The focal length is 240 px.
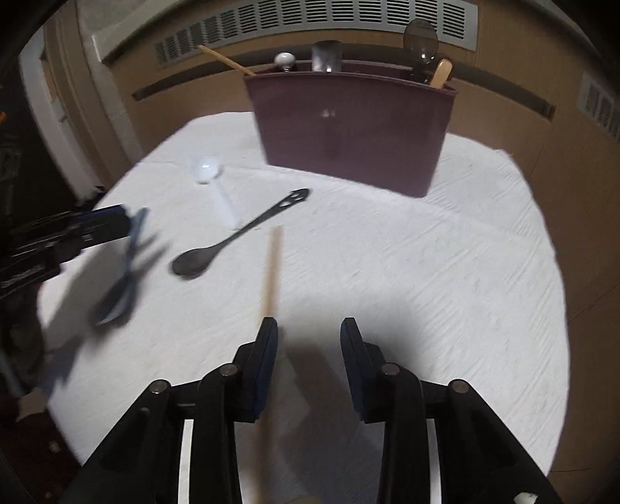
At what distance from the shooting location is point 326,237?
0.583 ft

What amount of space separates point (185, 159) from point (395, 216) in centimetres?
28.6

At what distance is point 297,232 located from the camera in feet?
0.600

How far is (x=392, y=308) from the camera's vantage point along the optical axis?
141 millimetres

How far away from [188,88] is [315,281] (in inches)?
19.01

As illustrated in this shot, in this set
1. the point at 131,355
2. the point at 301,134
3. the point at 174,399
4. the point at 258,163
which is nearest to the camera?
the point at 174,399

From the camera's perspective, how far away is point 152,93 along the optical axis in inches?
14.48

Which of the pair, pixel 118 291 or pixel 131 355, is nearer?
pixel 131 355

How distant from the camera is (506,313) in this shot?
12.5 cm

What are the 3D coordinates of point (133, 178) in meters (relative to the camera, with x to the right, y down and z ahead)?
(-0.275, -0.132, 0.284)

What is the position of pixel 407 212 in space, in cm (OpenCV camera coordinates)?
(8.3, -4.2, 18.6)

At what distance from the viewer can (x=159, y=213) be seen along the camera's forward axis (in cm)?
21.9

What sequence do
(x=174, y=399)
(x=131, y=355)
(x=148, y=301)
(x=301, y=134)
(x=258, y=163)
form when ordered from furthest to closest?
(x=258, y=163)
(x=301, y=134)
(x=148, y=301)
(x=131, y=355)
(x=174, y=399)

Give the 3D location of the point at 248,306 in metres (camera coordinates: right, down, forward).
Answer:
(-0.039, 0.029, 0.150)

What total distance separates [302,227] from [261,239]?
0.108 ft

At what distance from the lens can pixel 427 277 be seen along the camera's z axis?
0.150 meters

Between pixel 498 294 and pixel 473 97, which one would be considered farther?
pixel 473 97

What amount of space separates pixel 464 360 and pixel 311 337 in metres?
0.097

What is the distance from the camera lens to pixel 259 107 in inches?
7.41

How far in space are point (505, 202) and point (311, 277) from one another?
0.736 feet

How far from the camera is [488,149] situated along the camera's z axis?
0.829ft

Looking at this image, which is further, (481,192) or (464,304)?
(481,192)

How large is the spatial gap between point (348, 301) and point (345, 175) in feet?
0.413
